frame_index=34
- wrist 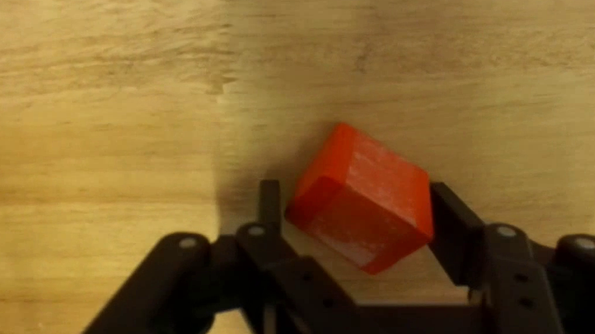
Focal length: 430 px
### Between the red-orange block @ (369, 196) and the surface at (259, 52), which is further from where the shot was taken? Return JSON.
{"estimate": "surface at (259, 52)"}

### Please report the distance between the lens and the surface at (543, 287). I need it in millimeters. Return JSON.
{"estimate_mm": 96}

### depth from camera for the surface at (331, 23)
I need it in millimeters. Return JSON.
{"estimate_mm": 154}

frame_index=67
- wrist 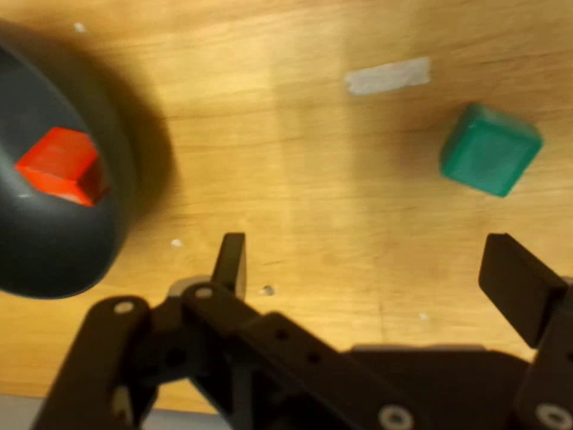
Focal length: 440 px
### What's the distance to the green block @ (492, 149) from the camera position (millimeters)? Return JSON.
{"estimate_mm": 201}

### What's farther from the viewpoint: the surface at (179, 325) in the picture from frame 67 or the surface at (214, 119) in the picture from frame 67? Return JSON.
{"estimate": "surface at (214, 119) in the picture from frame 67"}

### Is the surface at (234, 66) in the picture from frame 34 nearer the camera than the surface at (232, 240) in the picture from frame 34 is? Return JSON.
{"estimate": false}

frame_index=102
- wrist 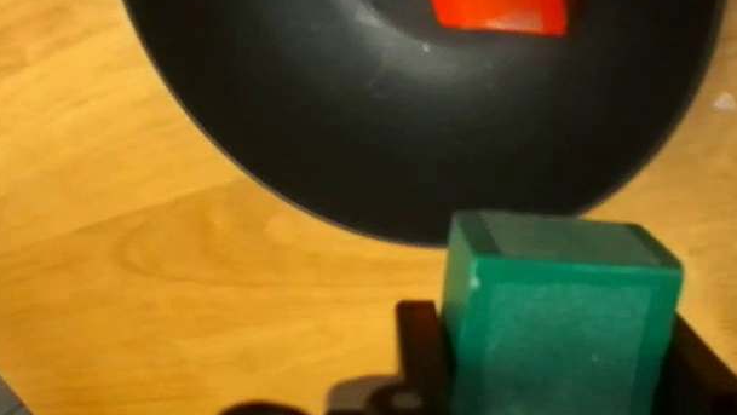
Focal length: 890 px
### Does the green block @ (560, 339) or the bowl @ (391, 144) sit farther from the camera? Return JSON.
{"estimate": "bowl"}

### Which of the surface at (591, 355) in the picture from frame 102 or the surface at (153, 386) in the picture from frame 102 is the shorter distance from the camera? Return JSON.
{"estimate": "surface at (591, 355) in the picture from frame 102"}

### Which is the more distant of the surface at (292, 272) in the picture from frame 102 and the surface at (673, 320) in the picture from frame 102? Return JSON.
{"estimate": "surface at (292, 272) in the picture from frame 102"}

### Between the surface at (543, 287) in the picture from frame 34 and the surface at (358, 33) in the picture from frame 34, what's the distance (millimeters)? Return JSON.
{"estimate_mm": 100}

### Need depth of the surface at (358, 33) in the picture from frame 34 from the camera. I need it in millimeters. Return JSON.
{"estimate_mm": 155}

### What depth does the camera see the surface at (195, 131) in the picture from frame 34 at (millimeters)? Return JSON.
{"estimate_mm": 167}

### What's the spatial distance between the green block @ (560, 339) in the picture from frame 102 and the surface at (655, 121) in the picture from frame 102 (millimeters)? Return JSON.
{"estimate_mm": 119}

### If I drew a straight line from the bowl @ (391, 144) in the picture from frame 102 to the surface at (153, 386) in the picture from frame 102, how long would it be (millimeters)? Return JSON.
{"estimate_mm": 262}

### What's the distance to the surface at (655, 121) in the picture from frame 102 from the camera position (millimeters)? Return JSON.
{"estimate_mm": 241}

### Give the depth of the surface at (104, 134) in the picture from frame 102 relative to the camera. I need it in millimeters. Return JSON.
{"estimate_mm": 407}

